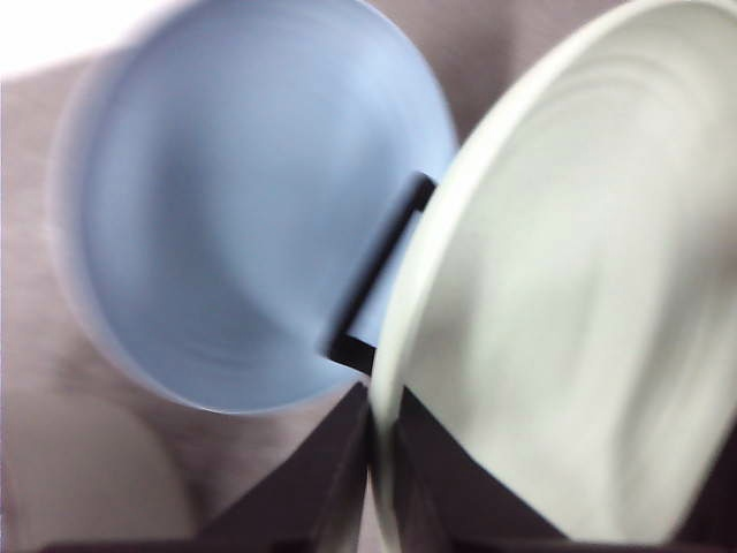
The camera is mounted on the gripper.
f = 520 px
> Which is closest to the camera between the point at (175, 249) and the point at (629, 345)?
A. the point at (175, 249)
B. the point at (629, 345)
B
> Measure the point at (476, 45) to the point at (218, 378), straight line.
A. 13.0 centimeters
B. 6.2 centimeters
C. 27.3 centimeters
C
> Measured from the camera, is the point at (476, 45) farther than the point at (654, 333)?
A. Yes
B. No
A
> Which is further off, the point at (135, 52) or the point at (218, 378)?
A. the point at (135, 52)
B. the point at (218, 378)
B
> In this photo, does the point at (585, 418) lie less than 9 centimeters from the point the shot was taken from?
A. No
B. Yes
A
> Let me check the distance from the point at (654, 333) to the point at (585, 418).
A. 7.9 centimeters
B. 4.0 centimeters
B
